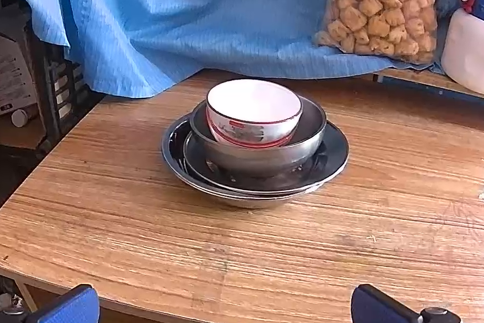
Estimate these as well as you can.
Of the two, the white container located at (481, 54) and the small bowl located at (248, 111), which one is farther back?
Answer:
the white container
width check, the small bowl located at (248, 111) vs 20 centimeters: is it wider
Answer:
nope
